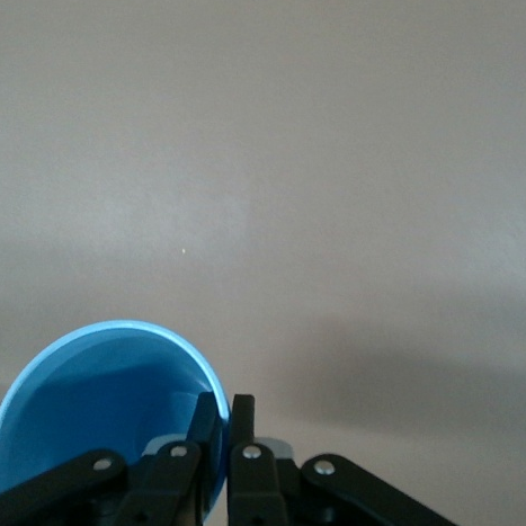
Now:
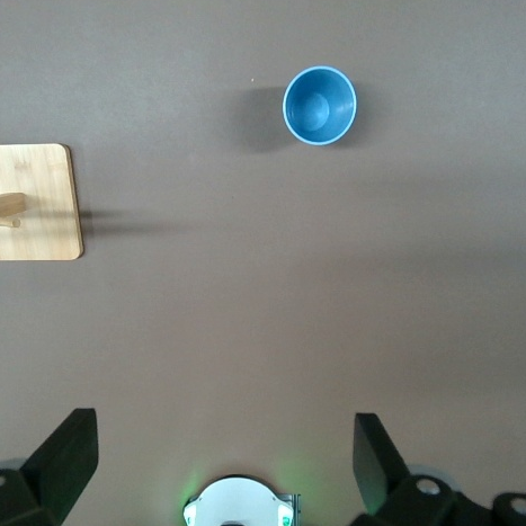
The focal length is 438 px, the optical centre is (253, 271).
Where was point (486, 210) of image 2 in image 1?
[506, 492]
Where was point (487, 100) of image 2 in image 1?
[511, 330]
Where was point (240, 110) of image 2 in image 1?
[162, 286]
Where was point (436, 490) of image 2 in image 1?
on the gripper
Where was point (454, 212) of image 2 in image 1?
[454, 484]
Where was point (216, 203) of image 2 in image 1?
hidden
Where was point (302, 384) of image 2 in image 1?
out of view
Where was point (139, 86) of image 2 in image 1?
[44, 235]
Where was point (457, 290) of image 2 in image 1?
out of view
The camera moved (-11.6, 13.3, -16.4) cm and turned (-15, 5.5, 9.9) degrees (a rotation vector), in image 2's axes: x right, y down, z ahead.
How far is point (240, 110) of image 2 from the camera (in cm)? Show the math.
Match in image 1: (162, 286)
Lens distortion: small
Without the rotation = (162, 286) rotated by (15, -5.5, -9.9) degrees = (109, 189)
Disparity in x = 109 - 240 = -131 px
Pixels from centre = 109 - 253 = -144 px
Depth = (focal length * move right - pixels from centre * move ahead) / disparity = (438 * (-11.6) - (-144) * (-16.4)) / (-131) = (-5080.8 - 2361.6) / (-131) = -7442.4 / (-131) = 56.8 cm
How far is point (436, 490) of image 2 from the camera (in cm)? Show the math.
Match in image 1: it moves with the camera, so can't triangulate
Depth: about 10.2 cm
